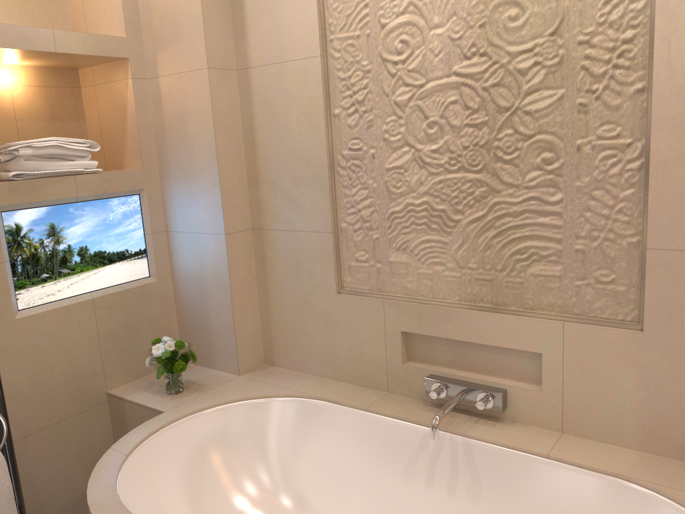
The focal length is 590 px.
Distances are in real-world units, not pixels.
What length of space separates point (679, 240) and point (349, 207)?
108 centimetres

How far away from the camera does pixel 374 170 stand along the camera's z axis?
2108 mm

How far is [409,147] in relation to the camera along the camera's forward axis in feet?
6.61

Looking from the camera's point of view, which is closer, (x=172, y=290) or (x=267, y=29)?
(x=267, y=29)

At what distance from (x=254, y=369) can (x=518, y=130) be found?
1464mm

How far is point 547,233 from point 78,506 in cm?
204

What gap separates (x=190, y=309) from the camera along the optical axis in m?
2.59

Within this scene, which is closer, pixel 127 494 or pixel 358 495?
pixel 127 494

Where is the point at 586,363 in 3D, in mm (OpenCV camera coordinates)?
(729, 318, 1768)

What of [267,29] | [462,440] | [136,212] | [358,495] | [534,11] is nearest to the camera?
[534,11]

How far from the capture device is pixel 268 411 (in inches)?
89.4

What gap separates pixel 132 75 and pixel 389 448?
176 cm

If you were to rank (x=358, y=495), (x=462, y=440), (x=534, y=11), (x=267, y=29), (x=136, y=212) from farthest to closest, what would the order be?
(x=136, y=212), (x=267, y=29), (x=358, y=495), (x=462, y=440), (x=534, y=11)

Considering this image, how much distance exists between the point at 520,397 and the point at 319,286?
2.80 ft

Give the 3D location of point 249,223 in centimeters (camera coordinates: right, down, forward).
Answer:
(-39, -14, 248)

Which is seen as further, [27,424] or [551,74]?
[27,424]

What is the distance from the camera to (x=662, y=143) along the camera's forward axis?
60.6 inches

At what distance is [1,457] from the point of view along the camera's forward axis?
201 cm

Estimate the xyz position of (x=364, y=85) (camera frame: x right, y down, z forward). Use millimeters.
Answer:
(78, -596, 2060)

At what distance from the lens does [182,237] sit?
2.53 m

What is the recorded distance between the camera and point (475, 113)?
185 cm

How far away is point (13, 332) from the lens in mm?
2092

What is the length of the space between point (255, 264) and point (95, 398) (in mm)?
826
